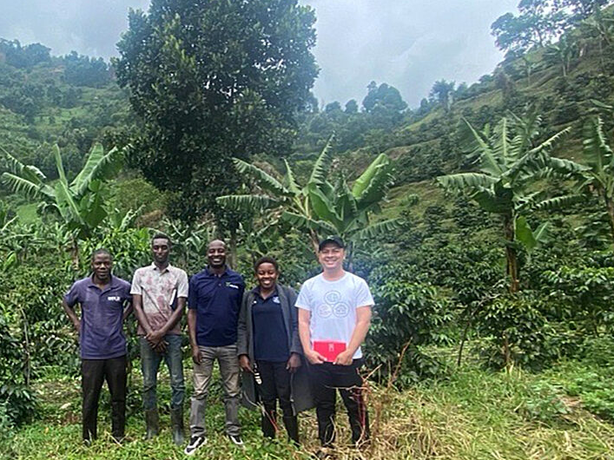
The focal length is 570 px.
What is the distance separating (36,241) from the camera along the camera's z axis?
51.7ft

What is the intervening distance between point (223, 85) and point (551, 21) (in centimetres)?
4634

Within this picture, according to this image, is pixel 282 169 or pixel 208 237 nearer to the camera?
pixel 208 237

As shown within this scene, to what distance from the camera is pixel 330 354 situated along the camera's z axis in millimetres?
3477

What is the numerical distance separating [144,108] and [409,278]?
5.87 meters

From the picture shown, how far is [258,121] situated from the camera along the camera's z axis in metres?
9.57

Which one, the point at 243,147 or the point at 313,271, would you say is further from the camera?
the point at 243,147

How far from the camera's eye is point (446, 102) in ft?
146

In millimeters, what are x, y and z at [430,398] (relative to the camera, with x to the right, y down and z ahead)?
(933, 1307, 4650)

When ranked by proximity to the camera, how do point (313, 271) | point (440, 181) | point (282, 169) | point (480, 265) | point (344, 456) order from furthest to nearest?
point (282, 169)
point (480, 265)
point (440, 181)
point (313, 271)
point (344, 456)

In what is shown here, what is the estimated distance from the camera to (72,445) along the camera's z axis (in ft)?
12.8

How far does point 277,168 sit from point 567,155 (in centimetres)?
1243

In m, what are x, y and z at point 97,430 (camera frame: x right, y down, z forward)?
(-1.60, 1.54, 4.22)

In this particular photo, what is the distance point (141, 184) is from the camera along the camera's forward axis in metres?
19.2

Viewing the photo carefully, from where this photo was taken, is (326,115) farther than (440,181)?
Yes

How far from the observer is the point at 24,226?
57.5ft

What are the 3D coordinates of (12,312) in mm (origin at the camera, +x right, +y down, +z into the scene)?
(-2720, 773, 4953)

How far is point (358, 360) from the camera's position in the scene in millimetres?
3674

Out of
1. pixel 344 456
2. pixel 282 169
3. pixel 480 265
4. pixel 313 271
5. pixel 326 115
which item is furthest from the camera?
pixel 326 115

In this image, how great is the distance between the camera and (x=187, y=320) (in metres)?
4.12

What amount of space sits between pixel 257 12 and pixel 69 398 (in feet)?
22.9

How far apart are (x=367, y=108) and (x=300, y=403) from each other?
212ft

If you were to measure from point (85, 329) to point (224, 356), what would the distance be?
1.05 m
